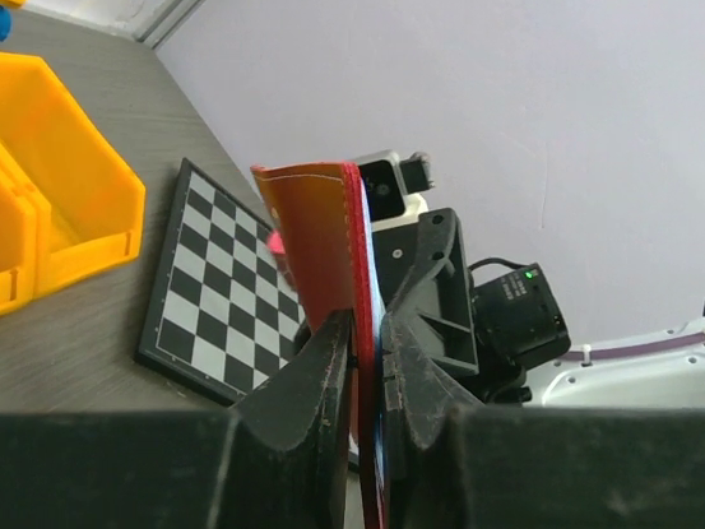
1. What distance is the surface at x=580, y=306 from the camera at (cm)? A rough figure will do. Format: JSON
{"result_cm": 77}
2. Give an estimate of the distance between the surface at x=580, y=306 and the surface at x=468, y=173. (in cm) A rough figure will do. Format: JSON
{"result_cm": 25}
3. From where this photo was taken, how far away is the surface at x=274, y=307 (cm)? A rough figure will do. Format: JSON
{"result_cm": 64}
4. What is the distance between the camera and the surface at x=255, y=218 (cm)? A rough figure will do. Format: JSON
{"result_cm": 74}
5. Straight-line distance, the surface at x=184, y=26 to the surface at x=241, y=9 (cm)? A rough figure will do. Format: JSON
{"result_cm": 10}
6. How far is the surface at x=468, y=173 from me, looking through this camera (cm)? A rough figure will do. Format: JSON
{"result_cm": 78}
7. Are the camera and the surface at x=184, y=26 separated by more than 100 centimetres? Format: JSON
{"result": false}
